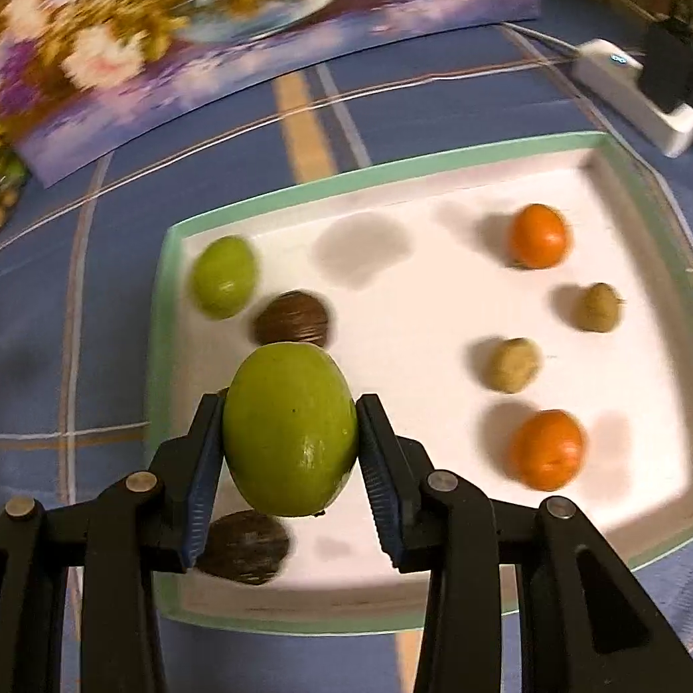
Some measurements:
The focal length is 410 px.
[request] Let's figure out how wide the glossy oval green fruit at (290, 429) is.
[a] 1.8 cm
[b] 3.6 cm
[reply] [b] 3.6 cm
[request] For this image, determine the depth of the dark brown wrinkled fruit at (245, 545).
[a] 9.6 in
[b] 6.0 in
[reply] [b] 6.0 in
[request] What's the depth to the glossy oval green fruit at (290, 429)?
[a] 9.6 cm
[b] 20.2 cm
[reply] [a] 9.6 cm
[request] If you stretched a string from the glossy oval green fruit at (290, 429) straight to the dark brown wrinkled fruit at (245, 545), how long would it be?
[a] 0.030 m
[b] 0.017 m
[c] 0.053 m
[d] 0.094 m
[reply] [d] 0.094 m
